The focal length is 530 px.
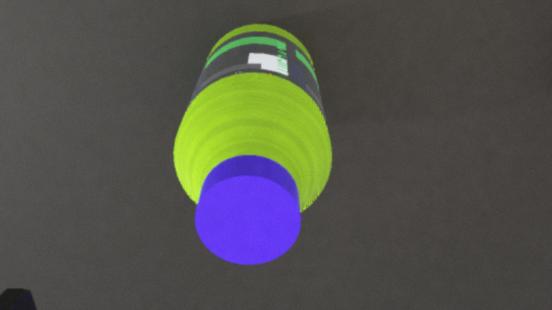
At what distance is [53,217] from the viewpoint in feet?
0.99

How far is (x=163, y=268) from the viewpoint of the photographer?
31.9cm

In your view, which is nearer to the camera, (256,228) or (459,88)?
(256,228)

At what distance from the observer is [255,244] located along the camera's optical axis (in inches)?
6.09

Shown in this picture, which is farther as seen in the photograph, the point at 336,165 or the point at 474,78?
the point at 336,165

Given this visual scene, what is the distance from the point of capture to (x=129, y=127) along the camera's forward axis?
0.915 ft

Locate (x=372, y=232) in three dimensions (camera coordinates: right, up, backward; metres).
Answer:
(0.056, -0.045, -0.308)

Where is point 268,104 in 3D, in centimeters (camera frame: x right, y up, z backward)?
(-0.2, 1.6, -17.1)

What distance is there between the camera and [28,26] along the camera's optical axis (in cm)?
25.6

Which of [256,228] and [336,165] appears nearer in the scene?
[256,228]

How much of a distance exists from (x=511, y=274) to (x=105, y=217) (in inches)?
9.59

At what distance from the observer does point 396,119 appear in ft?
0.91

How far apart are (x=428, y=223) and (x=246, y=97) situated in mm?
175

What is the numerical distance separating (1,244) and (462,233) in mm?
268

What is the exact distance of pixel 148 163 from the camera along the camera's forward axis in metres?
0.29

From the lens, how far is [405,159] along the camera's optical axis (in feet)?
0.94

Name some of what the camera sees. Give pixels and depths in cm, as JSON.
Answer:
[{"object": "bottle", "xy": [254, 144], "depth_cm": 16.1}]

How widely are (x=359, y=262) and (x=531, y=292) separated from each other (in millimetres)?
112
